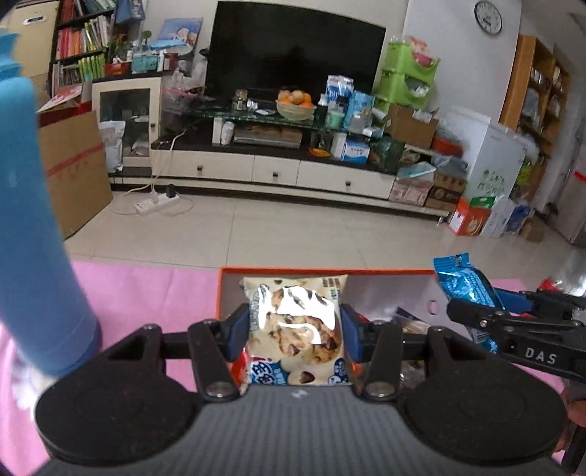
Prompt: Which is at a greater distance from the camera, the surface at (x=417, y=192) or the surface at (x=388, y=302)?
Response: My answer is the surface at (x=417, y=192).

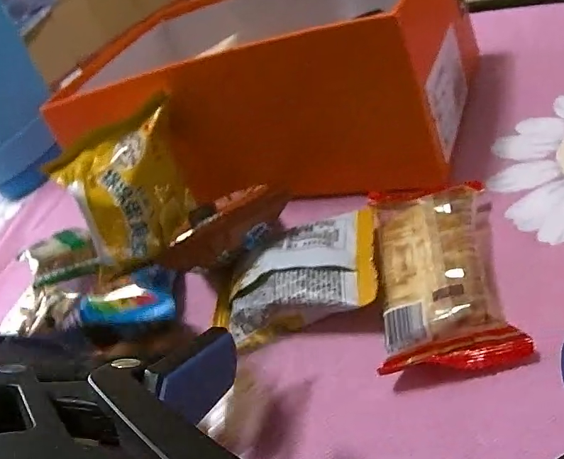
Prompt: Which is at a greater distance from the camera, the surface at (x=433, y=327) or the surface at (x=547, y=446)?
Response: My answer is the surface at (x=433, y=327).

